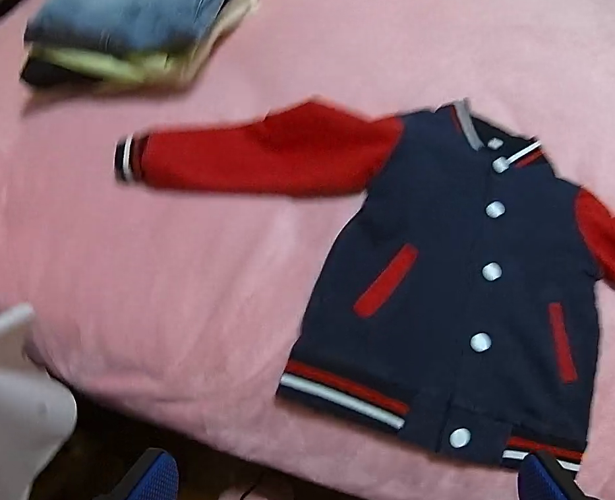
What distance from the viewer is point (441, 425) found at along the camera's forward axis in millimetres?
303

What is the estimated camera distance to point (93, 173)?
0.428 metres

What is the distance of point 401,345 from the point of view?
0.334 m

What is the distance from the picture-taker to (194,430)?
0.341 meters

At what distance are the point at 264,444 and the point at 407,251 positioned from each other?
22.5 centimetres

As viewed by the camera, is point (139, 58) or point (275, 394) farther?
point (139, 58)

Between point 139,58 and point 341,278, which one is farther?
point 139,58

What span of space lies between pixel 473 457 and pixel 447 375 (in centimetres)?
7.8

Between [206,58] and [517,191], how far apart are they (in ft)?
1.502

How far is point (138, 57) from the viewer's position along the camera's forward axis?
43.8 cm

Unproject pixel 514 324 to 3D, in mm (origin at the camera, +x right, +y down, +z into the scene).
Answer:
(197, 64, 346)

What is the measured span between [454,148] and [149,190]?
34.2 centimetres

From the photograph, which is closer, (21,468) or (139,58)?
(21,468)

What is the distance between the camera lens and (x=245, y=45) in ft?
1.829

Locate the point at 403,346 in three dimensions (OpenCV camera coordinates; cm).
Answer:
(8.2, 8.2, 33.4)

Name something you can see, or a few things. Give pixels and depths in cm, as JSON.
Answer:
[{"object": "pink bed", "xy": [188, 286], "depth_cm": 36.9}, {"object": "navy varsity jacket", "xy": [470, 293], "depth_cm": 36.1}]

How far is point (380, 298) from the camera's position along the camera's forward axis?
35.6 cm

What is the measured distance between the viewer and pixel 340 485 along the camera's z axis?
32.3 centimetres
